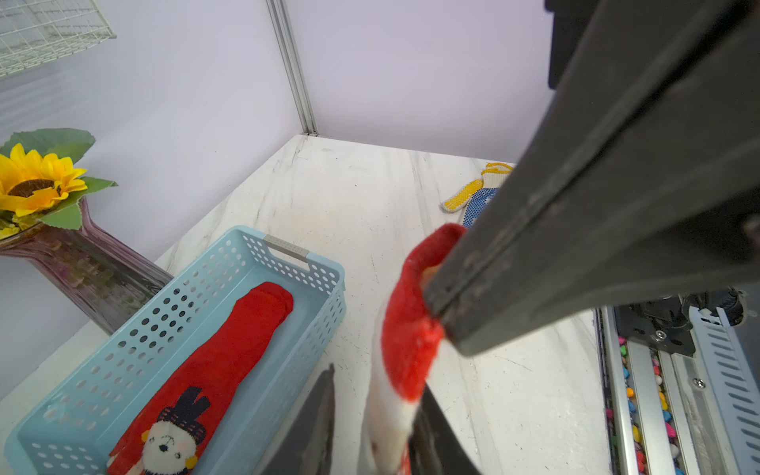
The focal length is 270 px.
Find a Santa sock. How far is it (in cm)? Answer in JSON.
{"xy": [162, 444], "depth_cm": 27.8}
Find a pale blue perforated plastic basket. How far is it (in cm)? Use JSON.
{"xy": [64, 439], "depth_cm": 27.6}
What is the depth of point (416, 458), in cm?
7.2
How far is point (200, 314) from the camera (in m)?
0.39
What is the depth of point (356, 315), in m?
0.39
